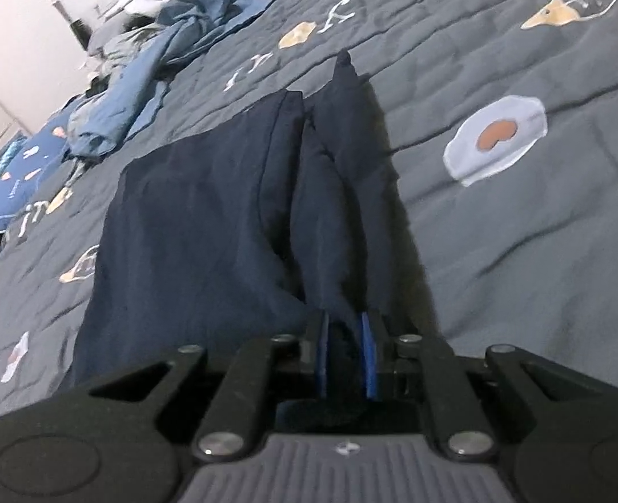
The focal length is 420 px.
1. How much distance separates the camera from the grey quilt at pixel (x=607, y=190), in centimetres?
15.9 cm.
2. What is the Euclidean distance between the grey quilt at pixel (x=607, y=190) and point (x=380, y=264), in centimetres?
11.3 cm.
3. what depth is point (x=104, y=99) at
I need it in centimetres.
70.0 cm.
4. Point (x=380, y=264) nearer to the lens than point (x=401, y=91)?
Yes.
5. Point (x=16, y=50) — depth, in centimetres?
176.5 cm.
